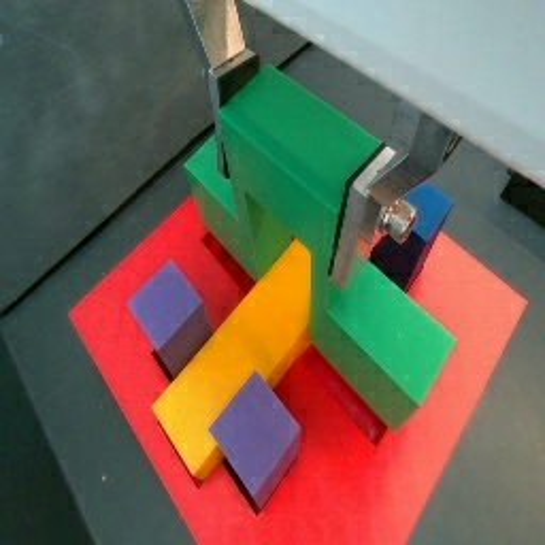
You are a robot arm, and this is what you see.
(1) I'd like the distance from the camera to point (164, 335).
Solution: Somewhere near 17 centimetres.
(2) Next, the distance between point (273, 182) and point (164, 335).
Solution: I get 8 centimetres.
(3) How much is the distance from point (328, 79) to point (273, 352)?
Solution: 32 centimetres or so.
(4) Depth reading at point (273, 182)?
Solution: It's about 14 centimetres away.
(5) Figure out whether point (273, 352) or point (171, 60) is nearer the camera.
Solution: Point (273, 352) is nearer.
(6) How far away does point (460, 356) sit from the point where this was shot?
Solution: Maybe 21 centimetres.
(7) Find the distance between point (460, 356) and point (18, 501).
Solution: I get 29 centimetres.
